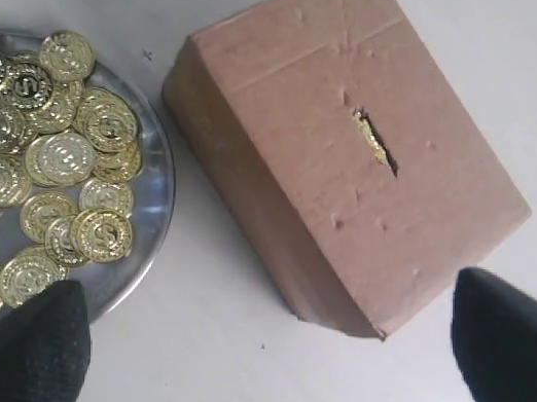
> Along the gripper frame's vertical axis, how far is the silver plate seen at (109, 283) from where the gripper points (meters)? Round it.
down 0.11 m
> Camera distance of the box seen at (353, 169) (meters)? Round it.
0.28 m
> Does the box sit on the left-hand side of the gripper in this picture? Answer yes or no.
no
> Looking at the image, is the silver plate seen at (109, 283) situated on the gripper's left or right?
left
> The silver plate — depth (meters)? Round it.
0.32 m
